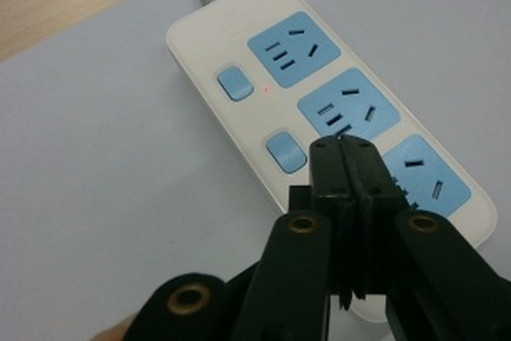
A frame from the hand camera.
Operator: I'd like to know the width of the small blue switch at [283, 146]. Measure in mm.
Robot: around 12 mm
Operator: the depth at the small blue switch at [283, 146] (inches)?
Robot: around 6.1 in
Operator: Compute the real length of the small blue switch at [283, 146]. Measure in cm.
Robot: around 1.8 cm
